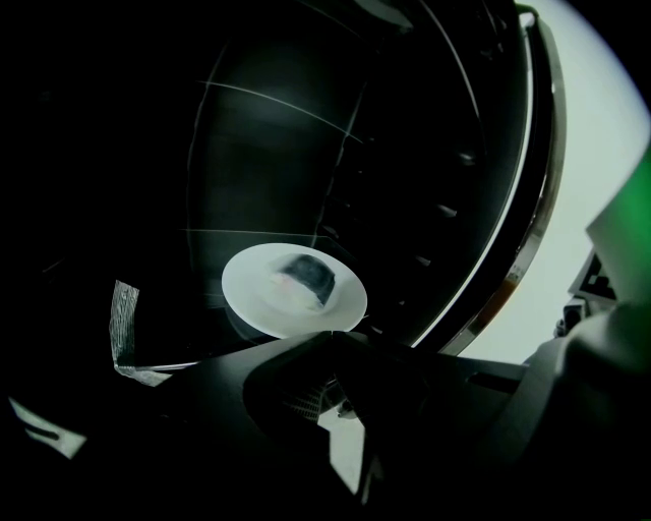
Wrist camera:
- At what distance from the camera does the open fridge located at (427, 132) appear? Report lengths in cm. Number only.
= 15.2
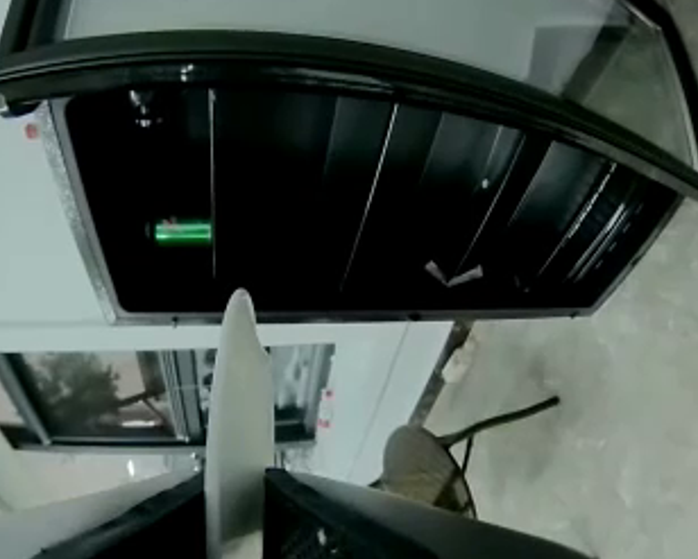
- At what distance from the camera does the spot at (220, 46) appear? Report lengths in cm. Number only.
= 20.8
